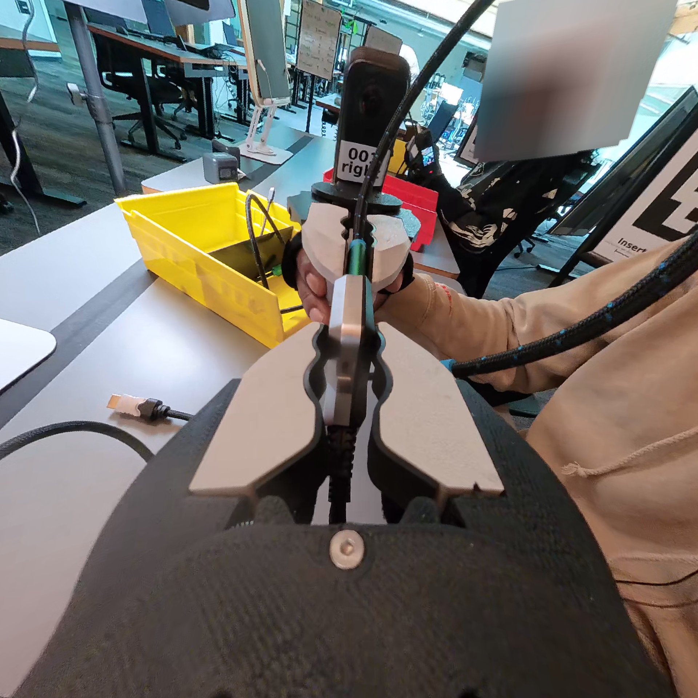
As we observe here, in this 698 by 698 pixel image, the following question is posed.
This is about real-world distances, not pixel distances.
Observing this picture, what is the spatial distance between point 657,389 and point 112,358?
0.575 m

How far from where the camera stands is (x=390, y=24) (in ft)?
15.209

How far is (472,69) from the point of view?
448.9cm

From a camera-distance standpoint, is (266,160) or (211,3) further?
(266,160)

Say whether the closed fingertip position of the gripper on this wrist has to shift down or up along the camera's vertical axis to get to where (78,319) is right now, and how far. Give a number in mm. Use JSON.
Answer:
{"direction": "up", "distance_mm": 28}

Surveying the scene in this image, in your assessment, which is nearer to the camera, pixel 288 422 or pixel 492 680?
pixel 492 680

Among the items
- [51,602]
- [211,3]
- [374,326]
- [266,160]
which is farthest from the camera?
[266,160]

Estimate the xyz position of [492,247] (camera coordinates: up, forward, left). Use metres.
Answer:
(0.356, 1.030, -0.504)

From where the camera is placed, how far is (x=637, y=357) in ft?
0.979

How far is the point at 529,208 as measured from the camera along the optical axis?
94.7 cm

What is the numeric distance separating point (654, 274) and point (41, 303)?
55.4cm

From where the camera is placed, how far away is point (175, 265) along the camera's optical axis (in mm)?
411

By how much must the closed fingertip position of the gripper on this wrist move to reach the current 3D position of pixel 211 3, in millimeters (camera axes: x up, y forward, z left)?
(406, 207, 165)

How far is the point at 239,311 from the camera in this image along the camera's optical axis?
1.281 feet

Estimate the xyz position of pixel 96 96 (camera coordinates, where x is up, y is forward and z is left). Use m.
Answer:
(0.446, 0.518, 0.448)

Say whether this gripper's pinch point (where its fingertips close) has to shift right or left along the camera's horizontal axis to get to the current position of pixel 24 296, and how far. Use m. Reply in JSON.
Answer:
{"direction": "left", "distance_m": 0.412}

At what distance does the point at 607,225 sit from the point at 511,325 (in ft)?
1.432

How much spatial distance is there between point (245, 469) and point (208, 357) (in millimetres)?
347

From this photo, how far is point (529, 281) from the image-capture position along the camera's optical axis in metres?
2.787

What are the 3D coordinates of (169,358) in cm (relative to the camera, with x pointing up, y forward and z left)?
(-1.1, 36.1, 22.1)

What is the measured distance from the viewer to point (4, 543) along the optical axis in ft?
0.700

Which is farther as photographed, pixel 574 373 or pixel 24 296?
pixel 24 296

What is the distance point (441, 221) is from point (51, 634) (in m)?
1.156

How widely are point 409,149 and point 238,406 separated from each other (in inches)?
45.85

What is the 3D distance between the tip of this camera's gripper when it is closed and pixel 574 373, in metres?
0.316

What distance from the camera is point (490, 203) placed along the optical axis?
0.947m

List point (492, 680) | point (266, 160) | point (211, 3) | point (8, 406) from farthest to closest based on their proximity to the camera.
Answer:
point (266, 160) > point (211, 3) > point (8, 406) > point (492, 680)
